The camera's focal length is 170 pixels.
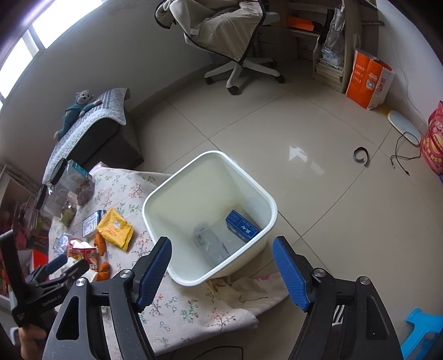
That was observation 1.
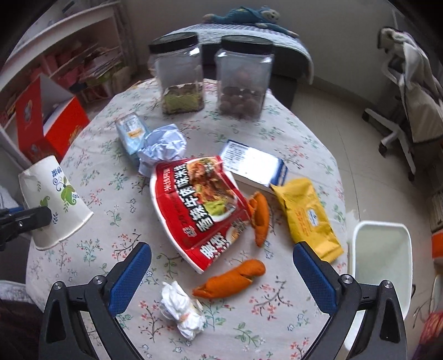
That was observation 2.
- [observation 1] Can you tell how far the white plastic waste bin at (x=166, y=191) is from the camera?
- around 0.375m
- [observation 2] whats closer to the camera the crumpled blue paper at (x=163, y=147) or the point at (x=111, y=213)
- the crumpled blue paper at (x=163, y=147)
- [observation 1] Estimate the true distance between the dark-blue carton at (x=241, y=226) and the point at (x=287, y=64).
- around 1.373m
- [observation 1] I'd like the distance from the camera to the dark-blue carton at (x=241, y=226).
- around 0.489m
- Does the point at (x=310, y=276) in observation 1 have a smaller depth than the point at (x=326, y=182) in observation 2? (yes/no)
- yes
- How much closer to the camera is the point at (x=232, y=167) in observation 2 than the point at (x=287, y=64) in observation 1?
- 0.799m
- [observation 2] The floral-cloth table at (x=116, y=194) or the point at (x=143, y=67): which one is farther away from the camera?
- the point at (x=143, y=67)
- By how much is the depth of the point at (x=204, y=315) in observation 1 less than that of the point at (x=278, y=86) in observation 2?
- 0.258m
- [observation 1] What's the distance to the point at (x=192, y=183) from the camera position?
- around 0.402m
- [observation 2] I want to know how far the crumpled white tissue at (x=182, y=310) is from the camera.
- around 0.140m
